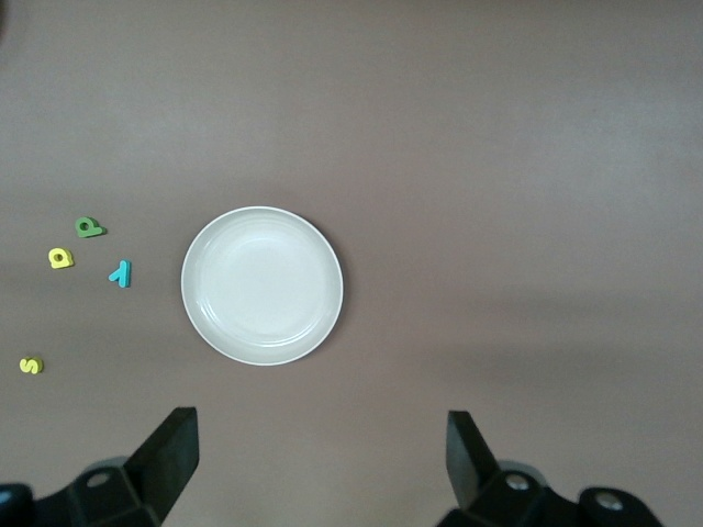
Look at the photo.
Query: Estimate the distance that separates point <57, 144> and point <500, 458>.
(A) 348 millimeters
(B) 493 millimeters
(C) 699 millimeters
(D) 245 millimeters
Result: C
Query: Estimate the distance between the camera and point <57, 144>.
(A) 1130 millimeters
(B) 356 millimeters
(C) 769 millimeters
(D) 523 millimeters
Result: D
Query: distance camera point <500, 458>
(A) 566 millimeters
(B) 867 millimeters
Result: A
Query: Estimate the distance that separates point <255, 334> and point <56, 429>.
(A) 573 millimeters
(B) 324 millimeters
(C) 1014 millimeters
Result: B
Query: What is the depth value of point <545, 85>?
(A) 493 millimeters
(B) 1016 millimeters
Result: A
Query: What's the distance from my viewpoint to point <255, 334>?
(A) 914 millimeters
(B) 547 millimeters
(C) 1530 millimeters
(D) 2559 millimeters
Result: B
Query: How far from the camera would you say point <56, 429> is?
(A) 380 millimeters
(B) 246 millimeters
(C) 588 millimeters
(D) 159 millimeters
Result: C
Query: Distance between point <545, 85> and point <595, 479> please
(A) 290 millimeters
(B) 514 millimeters
Result: B
